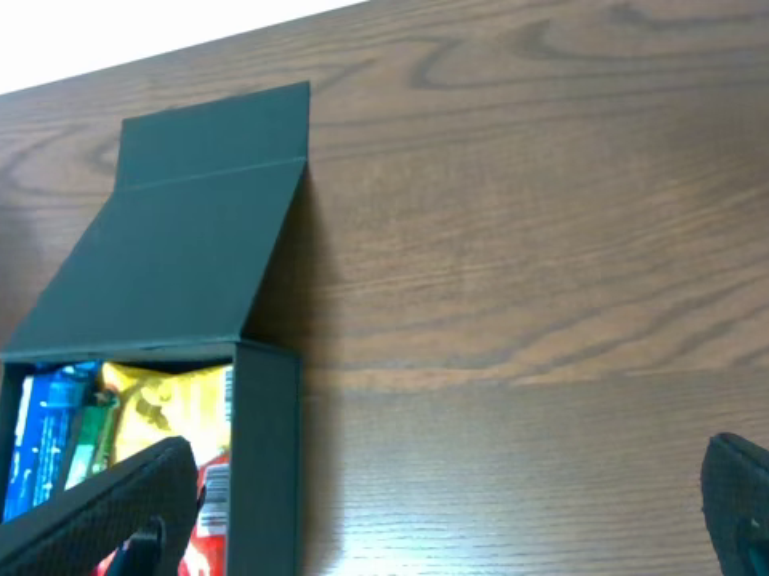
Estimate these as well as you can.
<question>what is distance of the lid to the camera
I need it in centimeters.</question>
<answer>37.6 cm</answer>
<question>Determine the axial distance between the fingertips and the blue packet at (56, 391). I need it in centimeters.</question>
<answer>22.6 cm</answer>
<question>What's the left-right separation from the fingertips to the lid? I need it in centimeters.</question>
<answer>left 21.2 cm</answer>
